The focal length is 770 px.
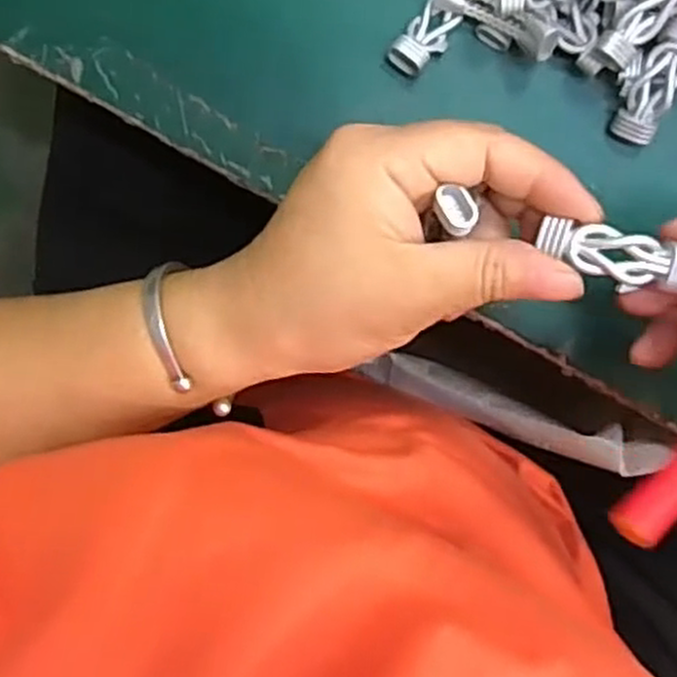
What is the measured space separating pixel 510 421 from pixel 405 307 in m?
0.204

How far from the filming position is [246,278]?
237 millimetres

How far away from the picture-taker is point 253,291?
236mm

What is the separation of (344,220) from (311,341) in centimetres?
3.8

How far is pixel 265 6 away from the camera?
0.291 m

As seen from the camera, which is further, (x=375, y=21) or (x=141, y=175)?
(x=141, y=175)

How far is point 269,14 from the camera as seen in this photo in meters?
0.292

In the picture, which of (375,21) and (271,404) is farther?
(271,404)

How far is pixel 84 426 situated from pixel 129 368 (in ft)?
0.080

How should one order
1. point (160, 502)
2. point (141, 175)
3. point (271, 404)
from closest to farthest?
point (160, 502), point (271, 404), point (141, 175)

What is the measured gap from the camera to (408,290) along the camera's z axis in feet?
0.756

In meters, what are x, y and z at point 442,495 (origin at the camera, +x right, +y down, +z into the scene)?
(0.039, 0.058, 0.311)

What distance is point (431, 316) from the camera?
0.235m

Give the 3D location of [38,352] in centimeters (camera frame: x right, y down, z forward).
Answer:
(-10.0, 0.3, 25.4)

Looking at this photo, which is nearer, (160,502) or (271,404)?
(160,502)

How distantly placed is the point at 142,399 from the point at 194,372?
20mm

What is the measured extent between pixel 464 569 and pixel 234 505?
7.9 centimetres

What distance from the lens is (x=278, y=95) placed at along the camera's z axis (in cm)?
29.8

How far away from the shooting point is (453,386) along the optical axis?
42.4cm

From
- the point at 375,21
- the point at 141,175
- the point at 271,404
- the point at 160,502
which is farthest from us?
the point at 141,175

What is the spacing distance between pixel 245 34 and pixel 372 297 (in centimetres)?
13.5

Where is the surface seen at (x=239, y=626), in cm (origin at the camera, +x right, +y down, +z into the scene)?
(-2.5, 7.0, 20.0)

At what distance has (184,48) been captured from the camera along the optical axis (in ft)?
0.971
